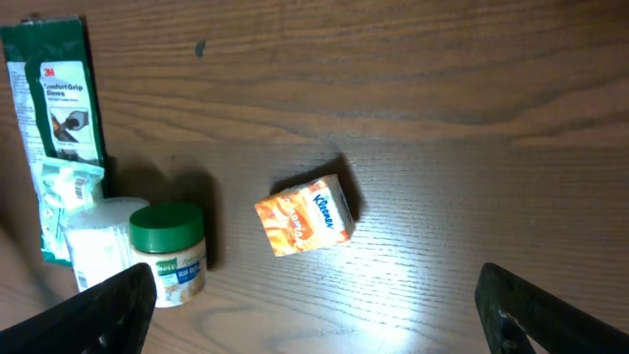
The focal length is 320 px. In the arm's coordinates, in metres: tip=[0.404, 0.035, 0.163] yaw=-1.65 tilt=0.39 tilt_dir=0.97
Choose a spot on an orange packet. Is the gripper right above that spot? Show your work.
Orange packet: pixel (305, 215)
Going straight down, the gripper lands at: (385, 170)
Gap right in the image ≈ -0.057 m
Gap up in the image ≈ -0.035 m
Image right, in the arm's axes = (cos(yaw), sin(yaw)) = (cos(-1.65), sin(-1.65)) = (-0.079, -0.997)
Image up, in the arm's axes = (-sin(yaw), cos(yaw)) = (0.997, -0.079)
Move = gap right × image right + gap up × image up = -0.057 × (-0.079, -0.997) + (-0.035) × (0.997, -0.079) = (-0.030, 0.060) m
Target = tip + move = (0.404, 0.035) + (-0.030, 0.060) = (0.374, 0.095) m
Length of the move = √((-0.030)² + 0.060²) = 0.067 m
Lined up (within 0.02 m)? 0.067 ≥ 0.02, so no
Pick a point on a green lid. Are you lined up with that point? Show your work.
Green lid: pixel (167, 224)
Going straight down, the gripper lands at: (385, 170)
Gap right in the image ≈ -0.181 m
Gap up in the image ≈ -0.054 m
Image right, in the arm's axes = (cos(yaw), sin(yaw)) = (cos(-1.65), sin(-1.65)) = (-0.079, -0.997)
Image up, in the arm's axes = (-sin(yaw), cos(yaw)) = (0.997, -0.079)
Move = gap right × image right + gap up × image up = -0.181 × (-0.079, -0.997) + (-0.054) × (0.997, -0.079) = (-0.040, 0.185) m
Target = tip + move = (0.404, 0.035) + (-0.040, 0.185) = (0.364, 0.220) m
Length of the move = √((-0.040)² + 0.185²) = 0.189 m
Lined up (within 0.02 m)? 0.189 ≥ 0.02, so no
